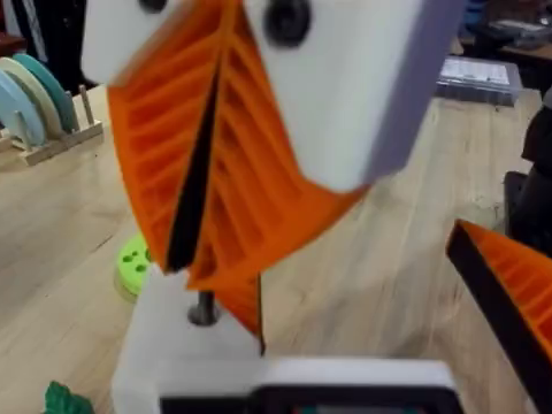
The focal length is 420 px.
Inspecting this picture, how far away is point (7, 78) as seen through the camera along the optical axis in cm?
49.5

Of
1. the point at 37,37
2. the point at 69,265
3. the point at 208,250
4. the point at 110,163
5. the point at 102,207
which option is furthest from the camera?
the point at 37,37

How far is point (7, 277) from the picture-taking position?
380mm

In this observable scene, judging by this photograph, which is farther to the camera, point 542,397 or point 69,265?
point 69,265

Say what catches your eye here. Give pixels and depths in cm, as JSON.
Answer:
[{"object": "small screw", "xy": [201, 309], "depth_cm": 10.9}]

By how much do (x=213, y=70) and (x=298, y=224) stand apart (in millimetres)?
49

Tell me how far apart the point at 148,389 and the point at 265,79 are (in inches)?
3.16

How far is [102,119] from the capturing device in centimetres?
66.9

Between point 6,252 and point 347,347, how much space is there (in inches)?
13.43

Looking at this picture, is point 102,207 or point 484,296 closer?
point 484,296

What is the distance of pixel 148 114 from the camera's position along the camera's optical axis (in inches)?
5.27

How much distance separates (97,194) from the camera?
0.50 m

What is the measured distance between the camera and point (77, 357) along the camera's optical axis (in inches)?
12.45

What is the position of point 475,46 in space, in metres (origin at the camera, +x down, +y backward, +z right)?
(-0.482, -1.291, 0.599)

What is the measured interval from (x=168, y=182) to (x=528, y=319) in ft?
0.43

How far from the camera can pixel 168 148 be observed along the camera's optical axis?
133 mm

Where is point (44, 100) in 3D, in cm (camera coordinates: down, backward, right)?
(-13.6, -52.5, -29.7)

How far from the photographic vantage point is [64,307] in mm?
355
